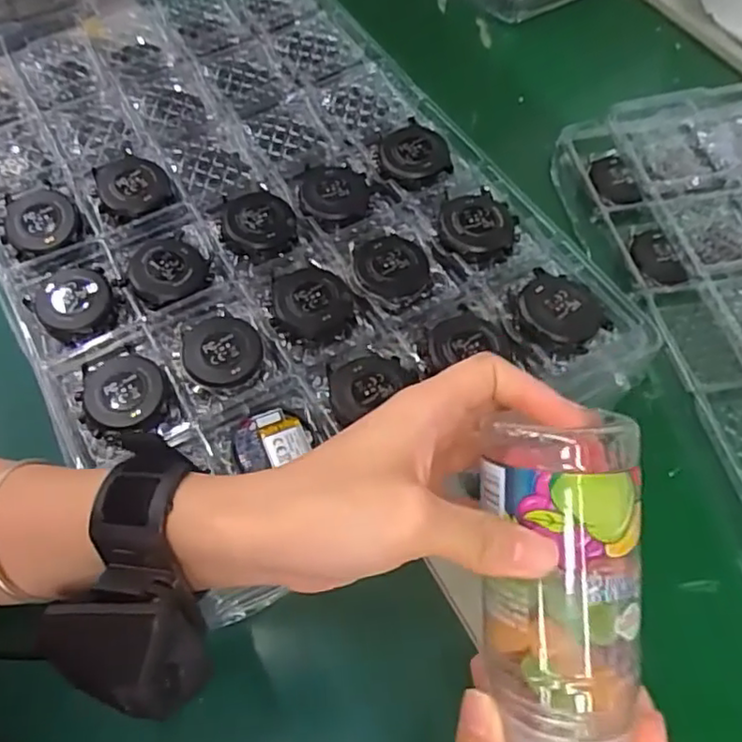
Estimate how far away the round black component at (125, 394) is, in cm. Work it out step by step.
Edges: (80, 394), (170, 394)
Physical span: about 4.7 cm
Apparent span = 170 - 80 = 90 px
Focal length: about 620 px
Distance = focal length * physical span / apparent span = 620 * 4.7 / 90 = 32.4 cm
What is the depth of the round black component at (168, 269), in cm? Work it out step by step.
Edges: (131, 288), (201, 253)
Physical span: about 4.6 cm
Apparent span = sqrt((201 - 131)^2 + (288 - 253)^2) = 78 px
Distance = focal length * physical span / apparent span = 620 * 4.6 / 78 = 36.6 cm
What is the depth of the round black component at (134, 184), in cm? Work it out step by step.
Edges: (100, 202), (167, 175)
Physical span: about 4.7 cm
Apparent span = sqrt((167 - 100)^2 + (202 - 175)^2) = 72 px
Distance = focal length * physical span / apparent span = 620 * 4.7 / 72 = 40.5 cm
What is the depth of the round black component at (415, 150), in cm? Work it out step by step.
Edges: (383, 173), (444, 138)
Physical span: about 4.6 cm
Apparent span = sqrt((444 - 383)^2 + (173 - 138)^2) = 70 px
Distance = focal length * physical span / apparent span = 620 * 4.6 / 70 = 40.7 cm
